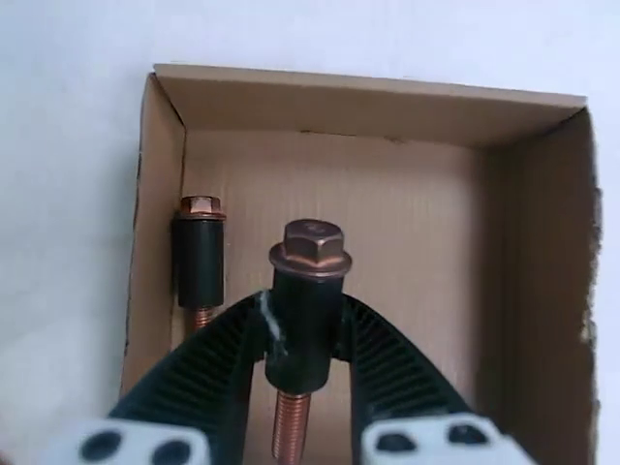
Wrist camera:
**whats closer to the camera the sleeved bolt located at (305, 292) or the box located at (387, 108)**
sleeved bolt

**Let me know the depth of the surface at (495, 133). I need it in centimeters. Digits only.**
19.5

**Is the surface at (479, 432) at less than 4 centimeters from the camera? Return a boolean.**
false

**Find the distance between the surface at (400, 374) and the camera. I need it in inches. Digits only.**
3.8

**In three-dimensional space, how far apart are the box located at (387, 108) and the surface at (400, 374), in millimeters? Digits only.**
114

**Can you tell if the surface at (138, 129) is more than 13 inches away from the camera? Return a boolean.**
false

